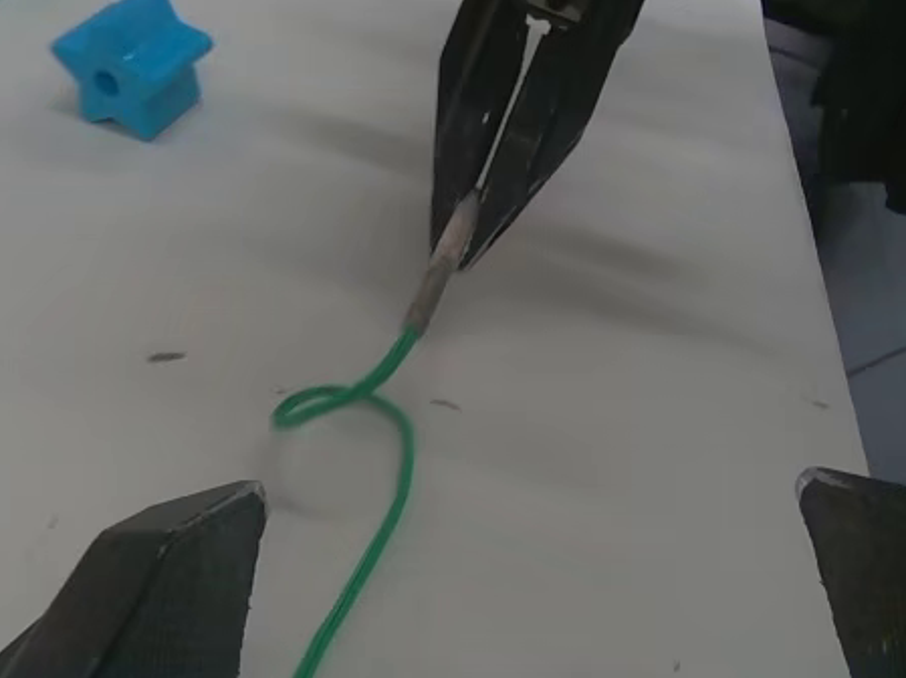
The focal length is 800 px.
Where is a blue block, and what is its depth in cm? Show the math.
Pixel: (130, 73)
Endpoints: (80, 104), (197, 29)
Size in pixels = sqrt((197 - 80)^2 + (104 - 29)^2) = 139 px
Real size ≈ 3.8 cm
Distance from the camera = focal length * real size / size in pixels = 800 * 3.8 / 139 = 21.9 cm
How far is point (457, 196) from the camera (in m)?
0.173
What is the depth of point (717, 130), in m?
0.282
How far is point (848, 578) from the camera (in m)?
0.090
